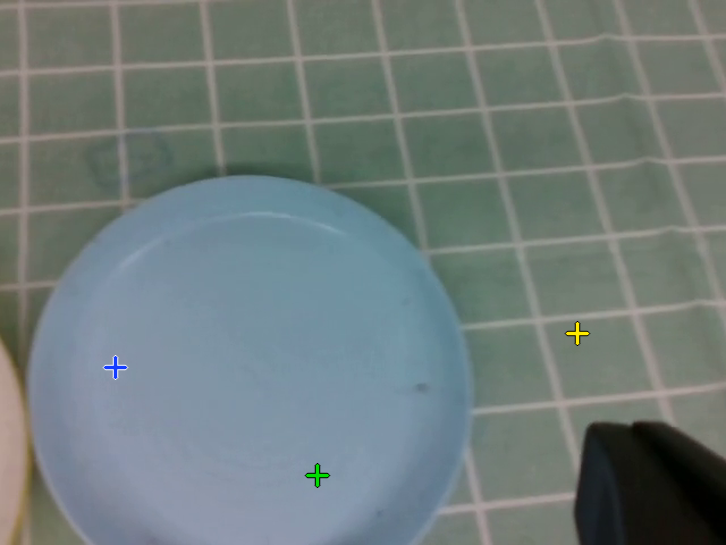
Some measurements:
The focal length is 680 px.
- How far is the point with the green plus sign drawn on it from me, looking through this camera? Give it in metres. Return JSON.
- {"answer_m": 0.310}
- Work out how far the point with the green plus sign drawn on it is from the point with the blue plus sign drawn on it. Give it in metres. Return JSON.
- {"answer_m": 0.106}
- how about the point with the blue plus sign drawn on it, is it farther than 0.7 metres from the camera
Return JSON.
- {"answer": false}
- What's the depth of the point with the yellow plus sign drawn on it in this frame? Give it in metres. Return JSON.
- {"answer_m": 0.347}
